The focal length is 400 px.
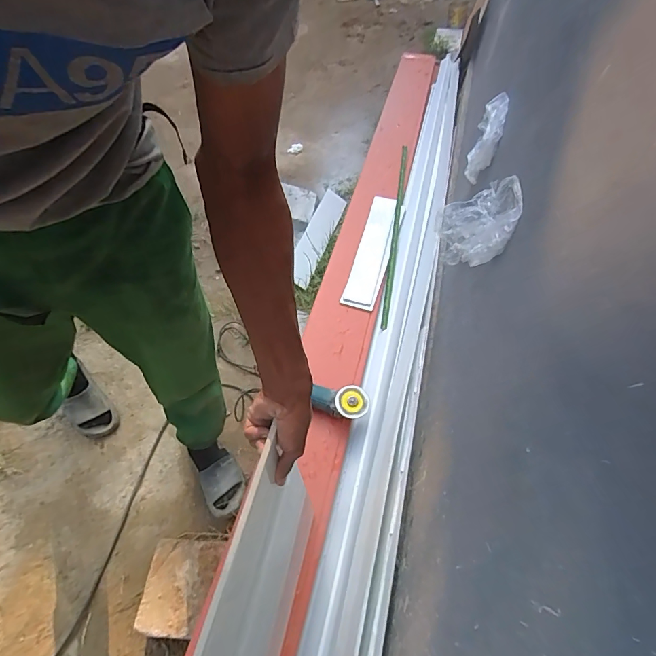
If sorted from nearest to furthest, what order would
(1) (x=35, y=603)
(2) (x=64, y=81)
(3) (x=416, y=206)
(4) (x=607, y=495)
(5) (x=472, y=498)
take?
(2) (x=64, y=81), (4) (x=607, y=495), (5) (x=472, y=498), (1) (x=35, y=603), (3) (x=416, y=206)

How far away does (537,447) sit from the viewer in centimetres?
45.1

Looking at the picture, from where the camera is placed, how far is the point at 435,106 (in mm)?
2171

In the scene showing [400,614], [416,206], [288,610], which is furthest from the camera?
[416,206]

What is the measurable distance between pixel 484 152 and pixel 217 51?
1.038m

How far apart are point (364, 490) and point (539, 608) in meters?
0.677

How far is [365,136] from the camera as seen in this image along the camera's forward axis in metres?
2.249

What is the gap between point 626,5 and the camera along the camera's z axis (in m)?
0.533

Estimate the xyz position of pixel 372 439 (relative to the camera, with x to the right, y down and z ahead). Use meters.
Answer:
(0.123, 0.307, 1.105)

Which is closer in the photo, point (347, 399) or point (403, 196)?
point (347, 399)

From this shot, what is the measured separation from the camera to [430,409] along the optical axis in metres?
1.083

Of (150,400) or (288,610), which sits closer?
(288,610)

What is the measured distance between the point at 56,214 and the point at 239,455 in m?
0.966

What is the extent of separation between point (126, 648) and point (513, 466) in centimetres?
105.2

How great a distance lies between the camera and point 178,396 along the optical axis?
2.848 ft

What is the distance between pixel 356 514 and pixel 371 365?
1.418 feet

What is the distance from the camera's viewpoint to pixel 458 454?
2.350 feet

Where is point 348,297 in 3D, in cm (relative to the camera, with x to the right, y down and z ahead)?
(7.3, -10.7, 141.6)

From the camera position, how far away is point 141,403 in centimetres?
130.1

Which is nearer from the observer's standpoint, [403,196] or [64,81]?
[64,81]

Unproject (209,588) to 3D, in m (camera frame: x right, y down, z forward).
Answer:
(-0.285, 0.625, 0.961)

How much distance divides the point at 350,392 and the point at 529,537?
2.320 ft

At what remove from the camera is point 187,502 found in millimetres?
1143
